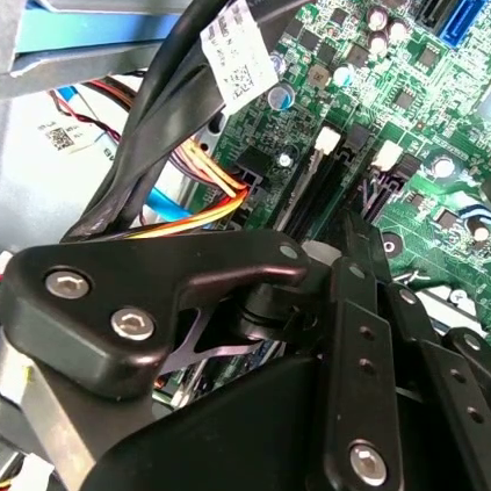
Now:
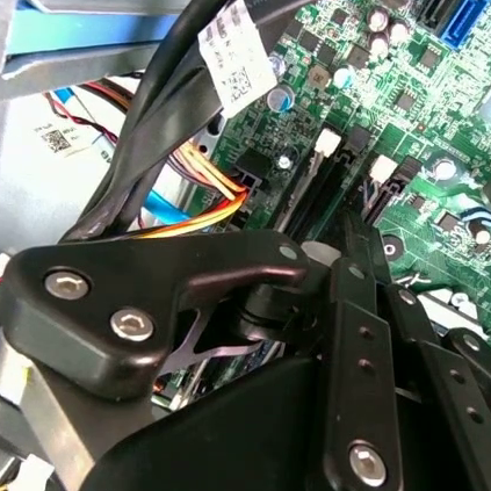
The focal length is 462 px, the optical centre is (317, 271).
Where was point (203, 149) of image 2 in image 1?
[204, 147]
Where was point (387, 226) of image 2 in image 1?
[386, 224]
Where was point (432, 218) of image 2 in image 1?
[431, 216]
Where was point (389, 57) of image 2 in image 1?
[388, 56]
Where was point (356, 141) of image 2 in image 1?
[356, 139]
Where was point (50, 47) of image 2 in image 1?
[57, 45]
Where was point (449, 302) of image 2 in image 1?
[448, 299]
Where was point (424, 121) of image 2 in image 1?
[423, 119]
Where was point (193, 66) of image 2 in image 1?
[195, 64]
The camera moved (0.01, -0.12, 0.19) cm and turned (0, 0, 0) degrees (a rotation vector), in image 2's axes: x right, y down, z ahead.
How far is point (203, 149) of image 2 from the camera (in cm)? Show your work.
Match in image 1: (204, 147)
Lens distortion: small
With the camera's turn undone = (204, 147) rotated by (0, 0, 0) degrees = (204, 147)
Disparity in y = 147 - 149 = -2 px, too small to triangulate
Estimated depth ≈ 17.4 cm
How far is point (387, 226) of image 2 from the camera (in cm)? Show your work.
Match in image 1: (386, 224)
Lens distortion: small
With the camera's turn undone = (386, 224) rotated by (0, 0, 0) degrees = (386, 224)
Disparity in y = 224 - 226 = -2 px, too small to triangulate
Estimated depth ≈ 18.6 cm
